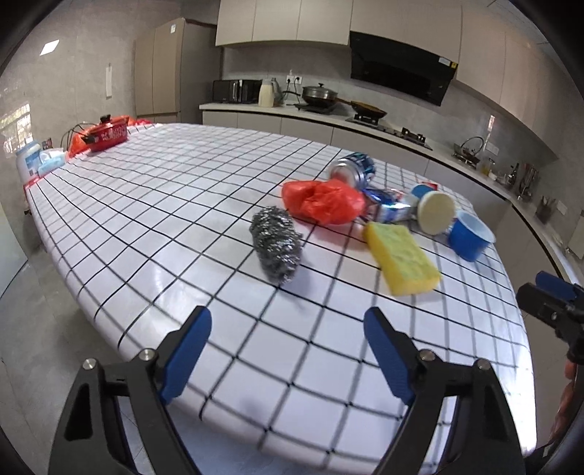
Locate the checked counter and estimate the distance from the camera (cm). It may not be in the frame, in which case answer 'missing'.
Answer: (x=152, y=219), 25.6 cm
